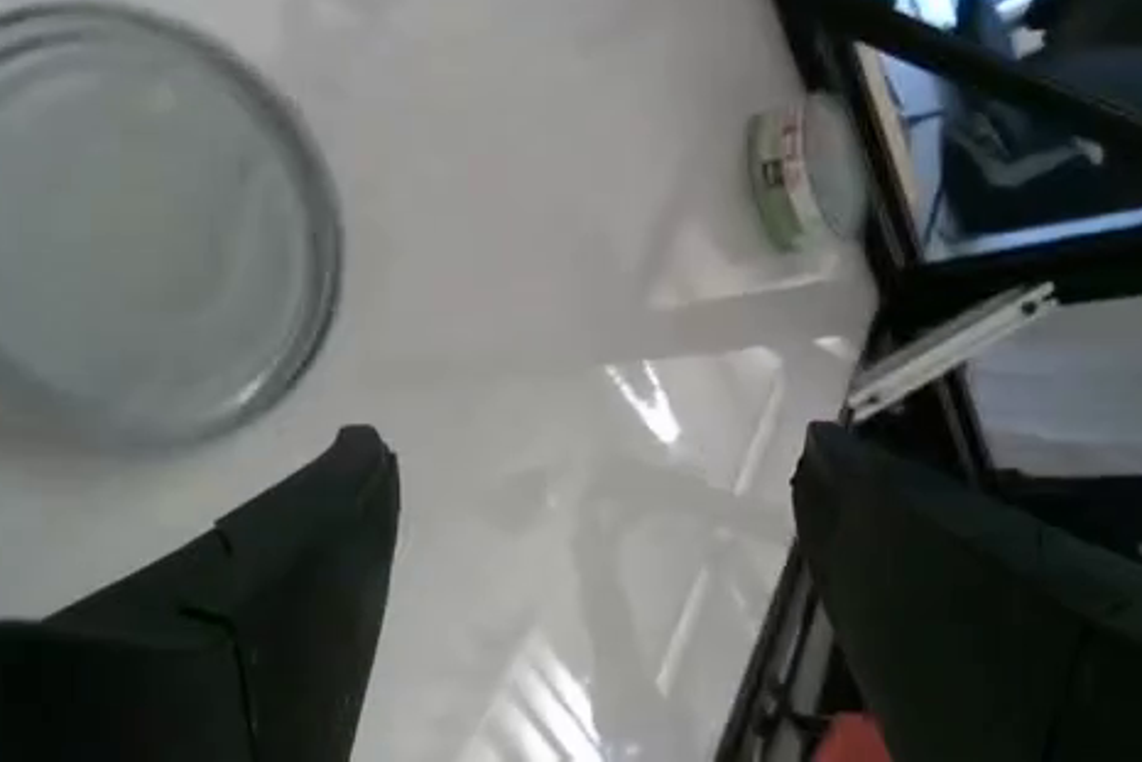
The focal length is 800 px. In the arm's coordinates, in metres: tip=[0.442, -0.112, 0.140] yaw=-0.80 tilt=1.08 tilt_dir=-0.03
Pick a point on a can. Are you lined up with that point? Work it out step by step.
Can: at (797, 175)
Where the gripper would land if lowered straight down: (145, 513)
Error right in the image ≈ 0.307 m
Error up in the image ≈ 0.198 m
Image right, in the arm's axes = (cos(yaw), sin(yaw)) = (cos(-0.80), sin(-0.80)) = (0.697, -0.717)
Image up, in the arm's axes = (-sin(yaw), cos(yaw)) = (0.717, 0.697)
Move = error right × image right + error up × image up = 0.307 × (0.697, -0.717) + 0.198 × (0.717, 0.697) = (0.356, -0.082) m
Goal = tip + move = (0.442, -0.112) + (0.356, -0.082) = (0.798, -0.194) m
Length of the move = √(0.356² + (-0.082)²) = 0.365 m
Lined up (within 0.02 m)? 0.365 ≥ 0.02, so no
